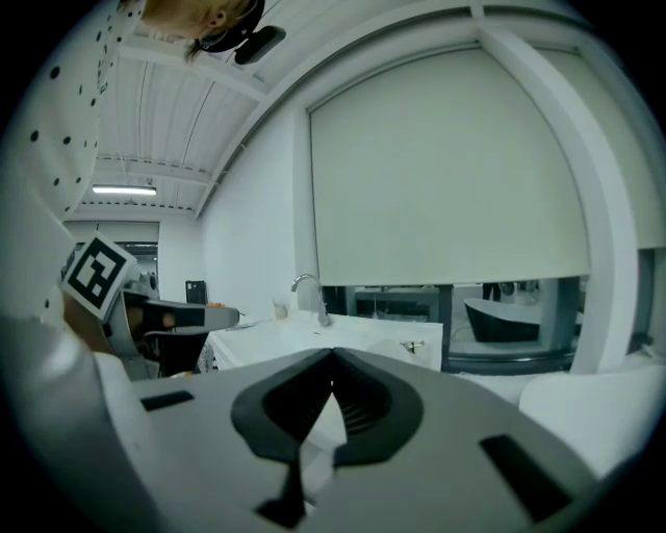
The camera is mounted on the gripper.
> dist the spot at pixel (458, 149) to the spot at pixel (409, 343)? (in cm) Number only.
83.4
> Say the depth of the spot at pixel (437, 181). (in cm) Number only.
57.7
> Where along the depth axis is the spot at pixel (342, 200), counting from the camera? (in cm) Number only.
87.9
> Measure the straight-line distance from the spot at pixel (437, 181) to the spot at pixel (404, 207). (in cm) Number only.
19.4
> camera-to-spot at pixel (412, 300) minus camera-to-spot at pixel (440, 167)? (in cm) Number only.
59.8
